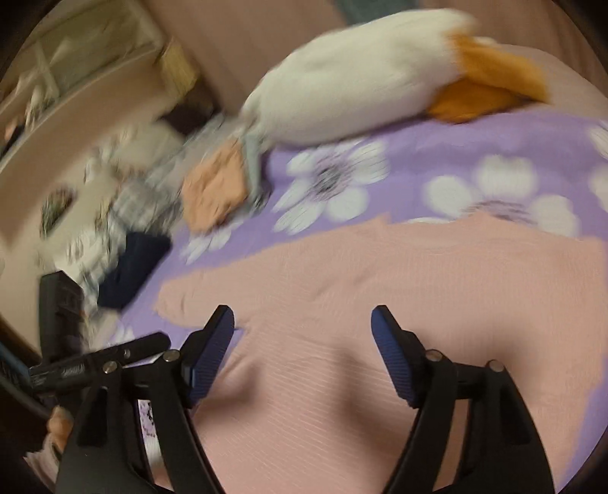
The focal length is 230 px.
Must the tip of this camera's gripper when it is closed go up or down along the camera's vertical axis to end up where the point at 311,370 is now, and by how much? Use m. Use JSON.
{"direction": "down", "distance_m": 0.081}

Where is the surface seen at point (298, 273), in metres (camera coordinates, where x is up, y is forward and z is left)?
(-0.033, 0.306, 0.009)

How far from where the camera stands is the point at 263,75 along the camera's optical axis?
1.074 metres

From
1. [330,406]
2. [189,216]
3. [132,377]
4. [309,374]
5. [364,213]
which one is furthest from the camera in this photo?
[189,216]

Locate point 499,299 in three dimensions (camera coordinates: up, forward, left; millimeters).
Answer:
(-47, 154, -177)

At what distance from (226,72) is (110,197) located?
3.386 ft

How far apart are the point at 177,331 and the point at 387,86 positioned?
0.524 metres

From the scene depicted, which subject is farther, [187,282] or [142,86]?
[142,86]

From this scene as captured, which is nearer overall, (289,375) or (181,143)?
(289,375)

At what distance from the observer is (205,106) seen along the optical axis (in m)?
1.226

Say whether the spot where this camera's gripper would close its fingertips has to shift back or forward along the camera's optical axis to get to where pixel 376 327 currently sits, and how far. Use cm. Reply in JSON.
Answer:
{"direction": "back", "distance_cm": 2.0}

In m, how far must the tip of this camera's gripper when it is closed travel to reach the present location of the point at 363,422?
0.116

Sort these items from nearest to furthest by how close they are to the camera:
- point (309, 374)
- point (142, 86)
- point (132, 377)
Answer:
point (132, 377)
point (309, 374)
point (142, 86)

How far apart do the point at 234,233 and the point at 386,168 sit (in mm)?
340

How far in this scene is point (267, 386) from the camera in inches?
8.22

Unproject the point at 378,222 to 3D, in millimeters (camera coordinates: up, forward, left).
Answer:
(35, 301, -98)

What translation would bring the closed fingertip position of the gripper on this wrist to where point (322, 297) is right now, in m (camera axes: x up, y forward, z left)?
(-0.019, 0.130, -0.019)

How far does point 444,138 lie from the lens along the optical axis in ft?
0.867

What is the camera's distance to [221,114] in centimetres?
119.9

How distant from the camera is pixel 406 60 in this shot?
0.710 feet

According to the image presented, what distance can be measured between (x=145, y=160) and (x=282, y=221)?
108.4cm

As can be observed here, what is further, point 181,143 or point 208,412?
point 181,143

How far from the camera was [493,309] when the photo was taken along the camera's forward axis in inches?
6.02

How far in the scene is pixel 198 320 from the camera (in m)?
0.346

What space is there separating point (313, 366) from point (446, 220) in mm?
223

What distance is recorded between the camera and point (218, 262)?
1.470ft

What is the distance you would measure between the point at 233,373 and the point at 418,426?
0.246m
